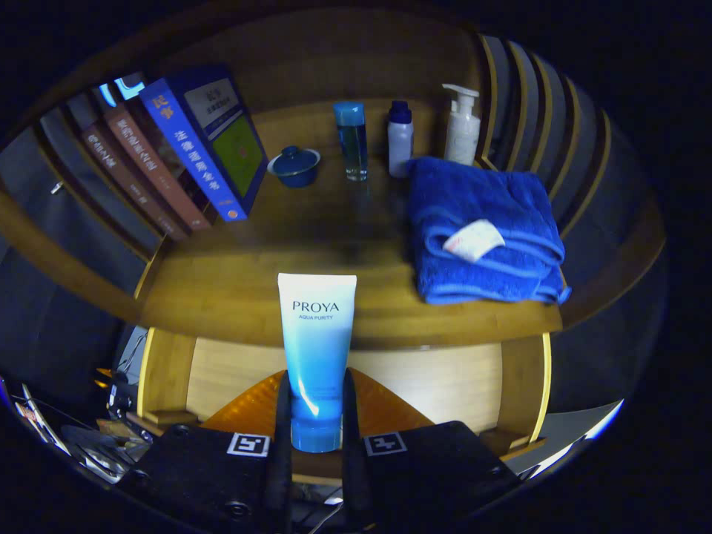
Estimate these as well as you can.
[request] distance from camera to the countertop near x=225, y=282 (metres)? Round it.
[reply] 0.26
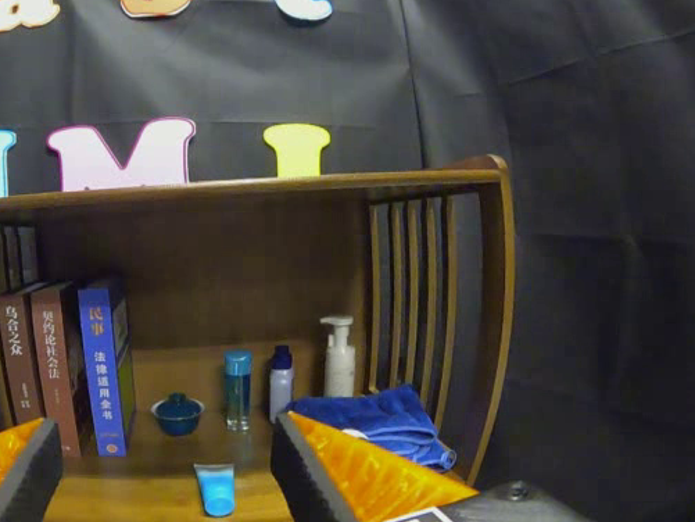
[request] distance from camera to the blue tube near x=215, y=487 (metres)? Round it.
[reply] 0.43
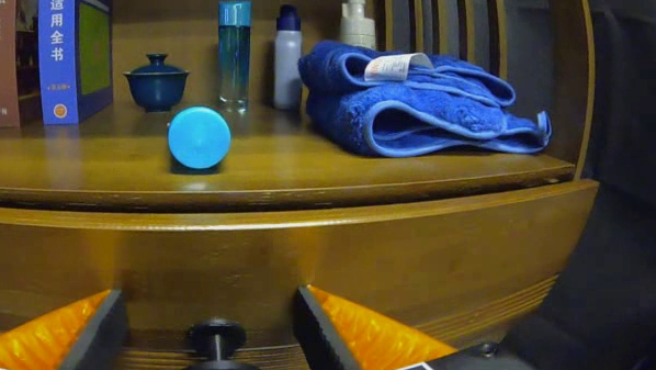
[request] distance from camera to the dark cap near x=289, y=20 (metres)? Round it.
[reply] 0.37
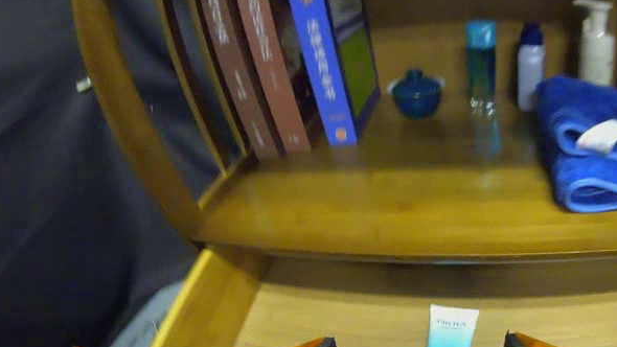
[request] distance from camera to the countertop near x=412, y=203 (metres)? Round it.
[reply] 0.29
